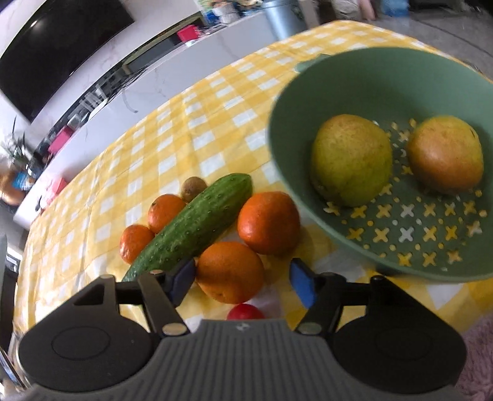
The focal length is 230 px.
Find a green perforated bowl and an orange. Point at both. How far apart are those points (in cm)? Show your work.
Green perforated bowl: at (411, 230), depth ≈ 13.7 cm
Orange: at (230, 270), depth ≈ 14.0 cm
Gap across the image ≈ 13.4 cm
Depth gap = 14.0 − 13.7 = 0.3 cm
Total distance = √(gap across the image² + depth gap²) = √(13.4² + 0.3²) = 13.4 cm
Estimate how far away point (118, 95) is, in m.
1.302
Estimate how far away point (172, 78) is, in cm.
136.2
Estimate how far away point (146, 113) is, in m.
1.471
